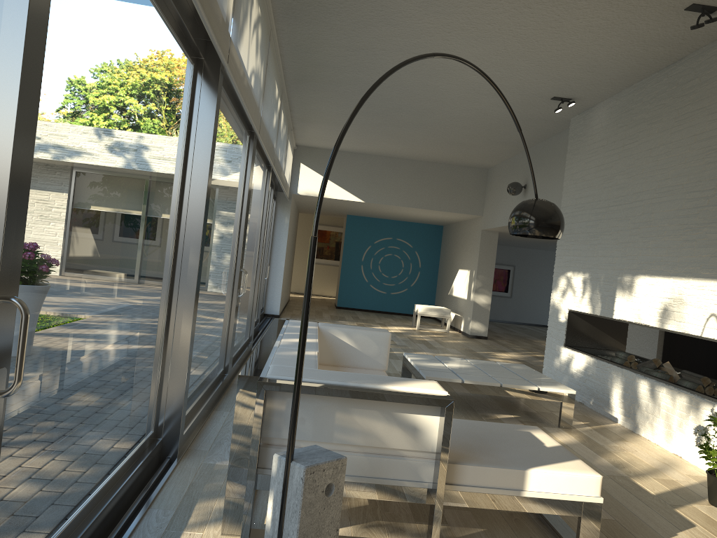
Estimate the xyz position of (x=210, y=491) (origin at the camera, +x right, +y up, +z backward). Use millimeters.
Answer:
(-690, -1074, -2895)

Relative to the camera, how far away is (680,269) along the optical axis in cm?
470

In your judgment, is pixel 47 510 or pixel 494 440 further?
pixel 494 440

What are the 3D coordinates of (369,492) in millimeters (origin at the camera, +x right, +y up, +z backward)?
(44, -932, -2504)

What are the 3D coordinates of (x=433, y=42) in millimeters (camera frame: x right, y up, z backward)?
(630, 1847, -5247)

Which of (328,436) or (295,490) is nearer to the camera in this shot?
(295,490)

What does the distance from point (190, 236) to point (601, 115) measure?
4778 mm

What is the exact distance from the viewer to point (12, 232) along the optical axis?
1408 mm

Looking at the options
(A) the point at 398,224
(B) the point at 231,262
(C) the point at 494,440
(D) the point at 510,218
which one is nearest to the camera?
(C) the point at 494,440

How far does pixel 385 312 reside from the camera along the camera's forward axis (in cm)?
1448

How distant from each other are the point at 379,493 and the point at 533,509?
0.64 m

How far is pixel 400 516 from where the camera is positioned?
285 centimetres

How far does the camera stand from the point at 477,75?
19.6 ft

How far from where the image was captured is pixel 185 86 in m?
3.09

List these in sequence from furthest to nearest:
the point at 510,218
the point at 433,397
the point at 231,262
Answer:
the point at 231,262 > the point at 510,218 > the point at 433,397

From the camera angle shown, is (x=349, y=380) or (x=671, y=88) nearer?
(x=349, y=380)

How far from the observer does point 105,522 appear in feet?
7.84

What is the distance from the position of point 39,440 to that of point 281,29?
14.3 ft

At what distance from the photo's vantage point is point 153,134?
103 inches

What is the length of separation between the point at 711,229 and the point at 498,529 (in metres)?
2.81

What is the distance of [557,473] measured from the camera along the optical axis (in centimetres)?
257

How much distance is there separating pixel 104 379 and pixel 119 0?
1.34 metres

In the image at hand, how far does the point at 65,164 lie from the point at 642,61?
4.87 meters
